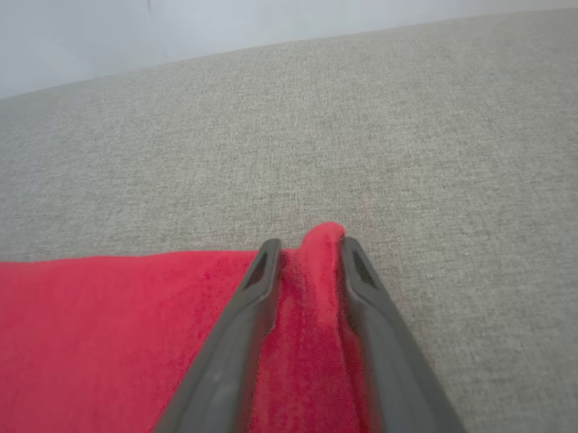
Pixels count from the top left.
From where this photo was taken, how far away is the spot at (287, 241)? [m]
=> ~0.113 metres
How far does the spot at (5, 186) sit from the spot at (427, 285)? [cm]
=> ~22.6 centimetres
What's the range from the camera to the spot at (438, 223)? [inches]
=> ~4.1 inches
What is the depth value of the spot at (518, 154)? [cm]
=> ~11.7 centimetres
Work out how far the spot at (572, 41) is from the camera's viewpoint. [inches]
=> ~6.5 inches
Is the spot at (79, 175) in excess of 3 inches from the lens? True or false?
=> true
